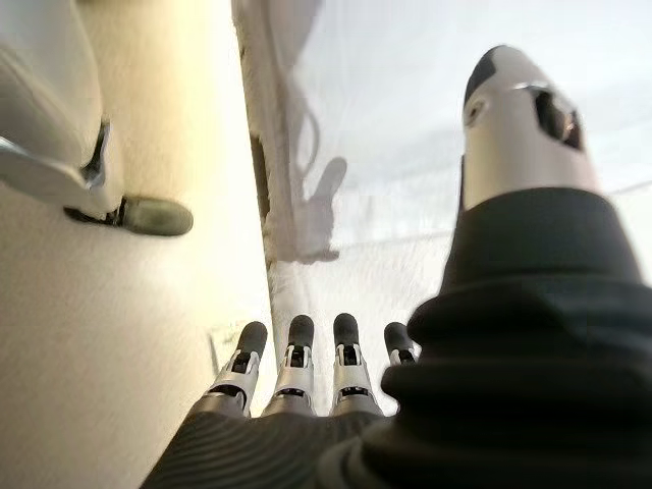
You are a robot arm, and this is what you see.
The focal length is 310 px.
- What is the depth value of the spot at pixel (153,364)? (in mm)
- 530mm
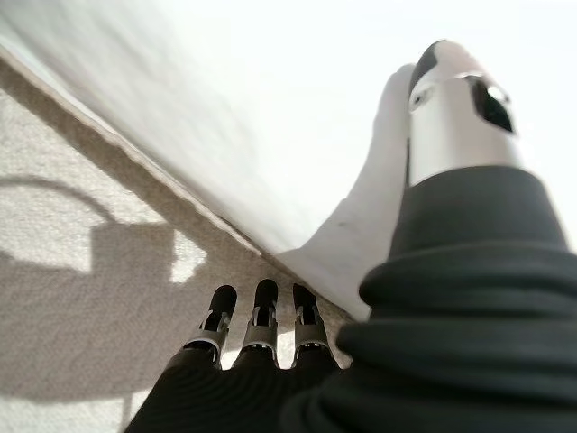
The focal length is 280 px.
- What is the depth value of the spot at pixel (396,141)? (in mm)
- 111mm
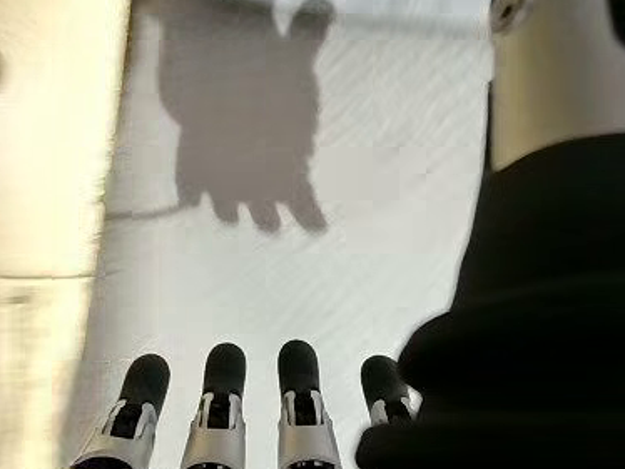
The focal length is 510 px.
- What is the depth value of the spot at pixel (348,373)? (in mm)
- 254mm
